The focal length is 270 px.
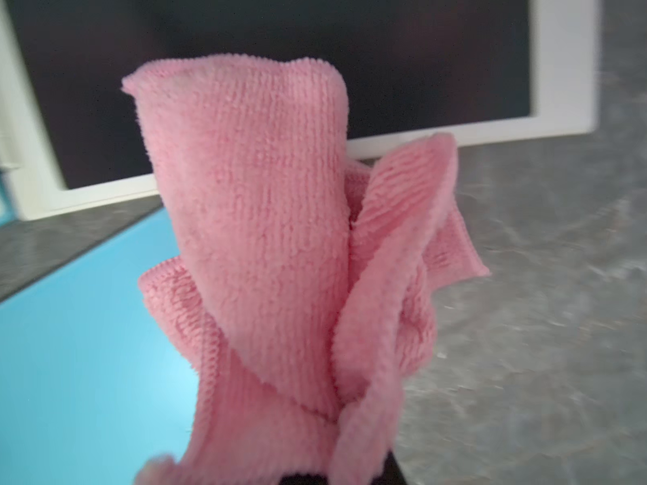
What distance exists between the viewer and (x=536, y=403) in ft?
0.456

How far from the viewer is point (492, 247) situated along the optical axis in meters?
0.127

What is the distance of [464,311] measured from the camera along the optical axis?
133mm

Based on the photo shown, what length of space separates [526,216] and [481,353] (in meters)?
0.068

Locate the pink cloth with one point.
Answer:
[261,235]

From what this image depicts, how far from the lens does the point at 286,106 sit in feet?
0.274

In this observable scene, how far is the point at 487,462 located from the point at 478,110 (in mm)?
173

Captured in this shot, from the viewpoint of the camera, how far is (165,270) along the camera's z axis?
0.099 meters

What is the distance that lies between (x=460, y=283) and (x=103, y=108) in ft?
0.581

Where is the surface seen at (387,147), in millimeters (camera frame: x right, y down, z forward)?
(29, -40, 119)

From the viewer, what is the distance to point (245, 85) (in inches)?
3.23

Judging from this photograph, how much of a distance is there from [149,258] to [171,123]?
77 millimetres

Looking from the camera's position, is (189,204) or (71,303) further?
(71,303)

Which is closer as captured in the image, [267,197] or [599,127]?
[267,197]

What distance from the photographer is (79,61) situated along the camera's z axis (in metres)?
0.119

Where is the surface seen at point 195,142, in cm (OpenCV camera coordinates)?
(-3.6, -2.7, 8.0)

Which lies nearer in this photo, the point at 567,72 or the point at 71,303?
the point at 567,72

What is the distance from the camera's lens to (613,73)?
0.111 meters
